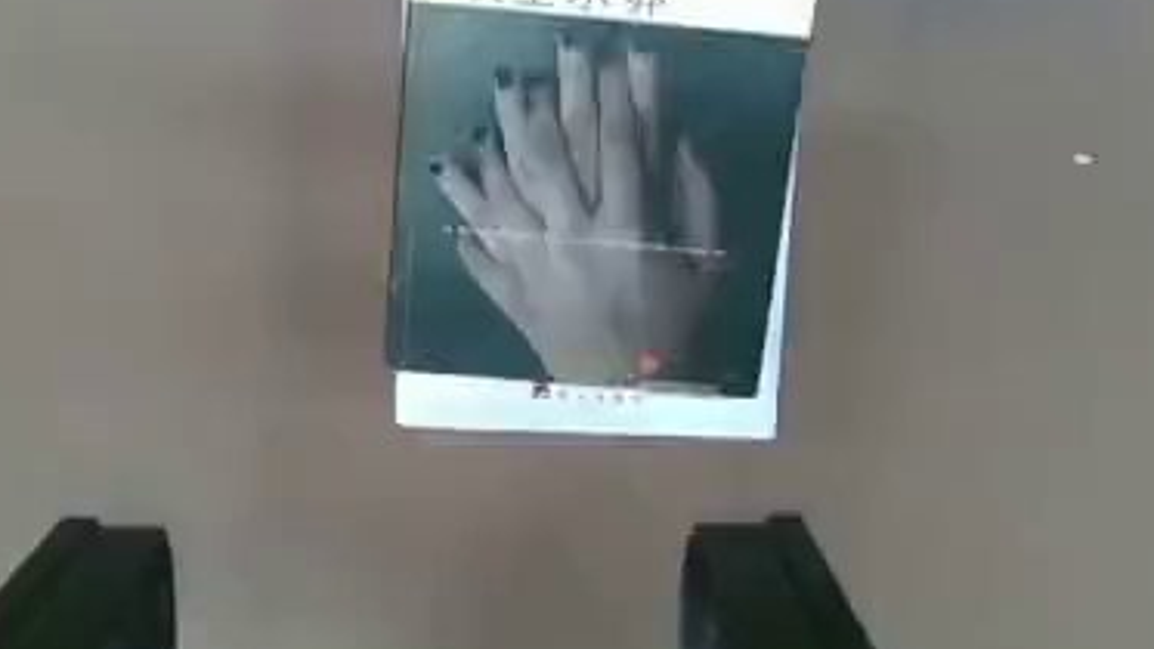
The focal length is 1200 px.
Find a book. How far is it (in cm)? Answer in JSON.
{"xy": [604, 41], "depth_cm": 48.9}
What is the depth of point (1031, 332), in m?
0.580
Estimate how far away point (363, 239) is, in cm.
56.5
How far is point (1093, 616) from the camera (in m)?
0.611
